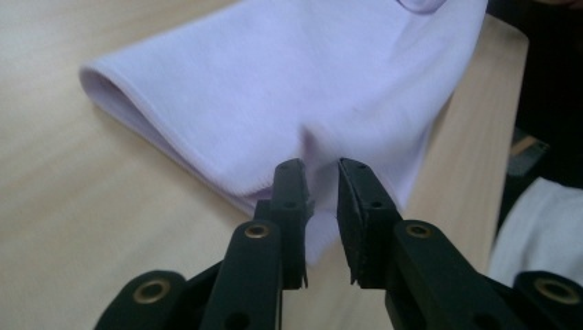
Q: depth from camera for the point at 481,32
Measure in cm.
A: 37.6 cm.
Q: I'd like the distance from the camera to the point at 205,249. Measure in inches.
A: 5.6 in.
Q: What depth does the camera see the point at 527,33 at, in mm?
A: 413 mm.
